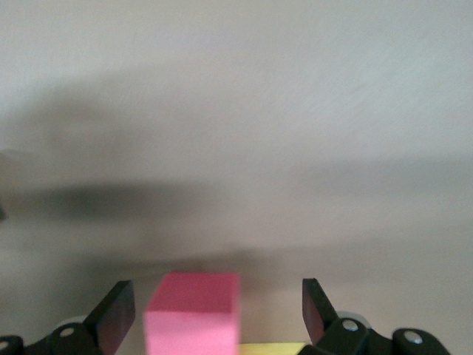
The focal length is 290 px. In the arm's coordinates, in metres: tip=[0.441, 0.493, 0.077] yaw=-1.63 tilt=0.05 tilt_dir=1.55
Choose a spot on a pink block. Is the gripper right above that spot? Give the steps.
Pink block: at (191, 317)
Spot straight below the gripper: (229, 237)
Error right in the picture ≈ -0.022 m
Error up in the picture ≈ -0.034 m
Picture right, in the arm's axes = (cos(yaw), sin(yaw)) = (cos(-1.63), sin(-1.63)) = (-0.059, -0.998)
Picture up, in the arm's axes = (-sin(yaw), cos(yaw)) = (0.998, -0.059)
Move = error right · picture right + error up · picture up = -0.022 · (-0.059, -0.998) + (-0.034) · (0.998, -0.059) = (-0.033, 0.024) m
New position = tip + move = (0.441, 0.493) + (-0.033, 0.024) = (0.408, 0.517) m
Distance to move = √((-0.033)² + 0.024²) = 0.041 m
Lined up (within 0.02 m)? 0.041 ≥ 0.02, so no
